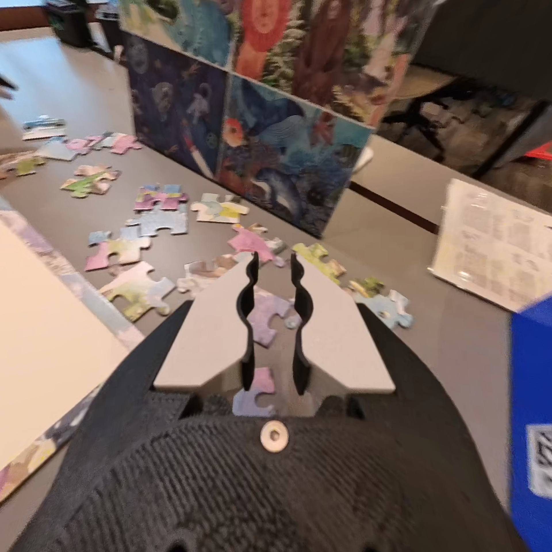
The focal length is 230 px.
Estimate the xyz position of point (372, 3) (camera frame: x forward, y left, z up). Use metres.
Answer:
(0.157, -0.066, 0.184)

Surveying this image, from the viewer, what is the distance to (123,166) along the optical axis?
29.6cm

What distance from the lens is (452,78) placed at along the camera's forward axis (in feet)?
0.598

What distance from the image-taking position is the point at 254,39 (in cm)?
20.2

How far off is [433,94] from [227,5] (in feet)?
6.325

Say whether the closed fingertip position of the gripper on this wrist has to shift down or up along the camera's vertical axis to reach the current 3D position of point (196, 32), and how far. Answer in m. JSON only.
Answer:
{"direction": "up", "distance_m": 0.219}

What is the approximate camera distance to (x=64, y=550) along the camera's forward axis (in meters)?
0.036

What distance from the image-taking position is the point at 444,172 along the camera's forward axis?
0.374 metres

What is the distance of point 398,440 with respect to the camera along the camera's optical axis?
0.162 ft

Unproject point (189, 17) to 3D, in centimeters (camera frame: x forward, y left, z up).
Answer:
(21.9, 8.2, 24.4)

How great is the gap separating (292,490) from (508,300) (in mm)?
311

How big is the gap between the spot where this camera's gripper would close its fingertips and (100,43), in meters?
0.717

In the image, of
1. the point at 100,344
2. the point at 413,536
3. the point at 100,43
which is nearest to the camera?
the point at 413,536

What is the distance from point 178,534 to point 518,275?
0.372m

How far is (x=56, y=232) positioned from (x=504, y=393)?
431 millimetres

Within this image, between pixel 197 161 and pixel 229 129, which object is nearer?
pixel 229 129

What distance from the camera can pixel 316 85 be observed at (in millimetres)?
195

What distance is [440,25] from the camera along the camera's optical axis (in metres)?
0.168

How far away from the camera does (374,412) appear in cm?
5.8

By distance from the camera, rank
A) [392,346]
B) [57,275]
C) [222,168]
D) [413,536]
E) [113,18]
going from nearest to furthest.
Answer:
[413,536] → [392,346] → [57,275] → [222,168] → [113,18]

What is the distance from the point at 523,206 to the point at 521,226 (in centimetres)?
5.4

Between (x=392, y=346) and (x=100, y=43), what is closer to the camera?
(x=392, y=346)

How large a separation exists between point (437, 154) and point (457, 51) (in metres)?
2.087

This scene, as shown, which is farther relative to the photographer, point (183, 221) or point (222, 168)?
point (222, 168)

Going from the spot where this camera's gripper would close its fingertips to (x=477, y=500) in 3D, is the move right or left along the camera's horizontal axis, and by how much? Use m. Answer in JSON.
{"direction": "right", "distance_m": 0.039}

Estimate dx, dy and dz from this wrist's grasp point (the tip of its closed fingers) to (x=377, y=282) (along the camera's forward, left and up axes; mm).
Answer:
(86, -105, -21)

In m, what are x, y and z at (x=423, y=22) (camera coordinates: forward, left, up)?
(0.149, -0.095, 0.164)
